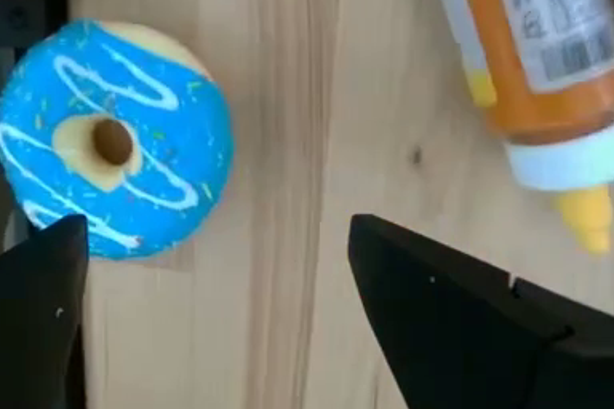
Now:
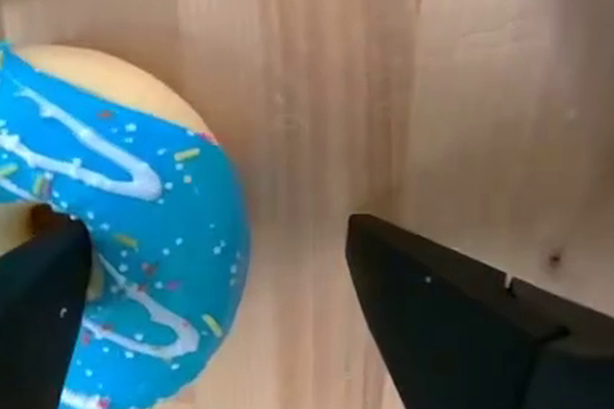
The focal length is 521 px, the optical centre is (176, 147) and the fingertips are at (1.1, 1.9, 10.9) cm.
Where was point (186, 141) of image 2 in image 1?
[194, 77]
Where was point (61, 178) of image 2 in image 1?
[120, 97]
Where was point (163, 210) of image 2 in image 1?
[180, 117]
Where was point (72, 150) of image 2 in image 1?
[128, 81]
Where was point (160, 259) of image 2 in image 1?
[176, 146]
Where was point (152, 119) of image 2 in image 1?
[175, 63]
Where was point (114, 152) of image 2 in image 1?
[152, 82]
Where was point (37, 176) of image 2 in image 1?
[107, 96]
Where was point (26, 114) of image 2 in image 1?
[102, 58]
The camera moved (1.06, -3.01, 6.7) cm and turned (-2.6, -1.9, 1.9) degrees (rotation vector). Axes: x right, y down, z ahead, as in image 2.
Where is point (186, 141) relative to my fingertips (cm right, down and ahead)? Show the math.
Match in image 1: (194, 77)
Lens distortion: small
With the camera's turn undone = (194, 77) rotated by (2.6, 1.9, -1.9) degrees = (209, 52)
Shift in y = 52 - 141 = -89 px
Pixels from centre = 52 - 147 = -95 px
Depth = (focal length · move down - pixels from centre · move ahead) / shift = (521 · (-3.01) - (-95) · 6.7) / (-89) = (-1568.21 - (-636.5)) / (-89) = -931.71 / (-89) = 10.5 cm
Right of the camera = (x - centre x) · depth / focal length = (186 - 176) · 10.5 / 521 = 0.2 cm
Down from the camera = (y - centre y) · depth / focal length = (141 - 147) · 10.5 / 521 = -0.1 cm
From the fingertips = (right, down, depth) - fingertips = (0.2, -0.1, 10.5) - (1.1, 1.9, 10.9) = (-0.9, -2.0, -0.4) cm
Between the fingers? no
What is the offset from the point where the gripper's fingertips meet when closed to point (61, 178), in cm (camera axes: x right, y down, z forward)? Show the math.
Match in image 1: (120, 97)
Lens distortion: small
With the camera's turn undone = (120, 97) rotated by (2.6, 1.9, -1.9) degrees = (135, 75)
Shift in y = 75 - 178 = -103 px
Pixels from centre = 75 - 147 = -72 px
Depth = (focal length · move down - pixels from centre · move ahead) / shift = (521 · (-3.01) - (-72) · 6.7) / (-103) = (-1568.21 - (-482.4)) / (-103) = -1085.81 / (-103) = 10.5 cm
Right of the camera = (x - centre x) · depth / focal length = (61 - 176) · 10.5 / 521 = -2.3 cm
Down from the camera = (y - centre y) · depth / focal length = (178 - 147) · 10.5 / 521 = 0.6 cm
From the fingertips = (right, down, depth) - fingertips = (-2.3, 0.6, 10.5) - (1.1, 1.9, 10.9) = (-3.4, -1.3, -0.4) cm
Between the fingers? maybe
